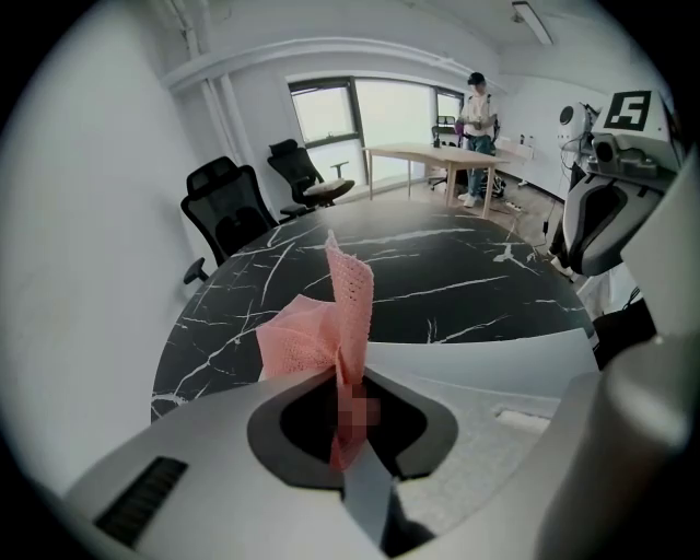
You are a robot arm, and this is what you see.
For the surface at <257, 303> versus the surface at <254, 179>, the deeper object is the surface at <254, 179>.
The range from the camera to the surface at <475, 260> is 24.5 centimeters.
The estimated depth of the surface at <335, 154> from the camera is 212.2 centimeters.
Measured from the camera, the farther of the surface at <419, 347> and the surface at <326, 178> is the surface at <326, 178>.
The distance between the camera and the surface at <324, 177> comes out to 220.4 centimeters.
The actual distance between the surface at <475, 260> and the surface at <326, 178> is close to 255.4 centimeters.
A straight line from the surface at <324, 177> to the surface at <335, 154> would be 40.7 centimeters long.
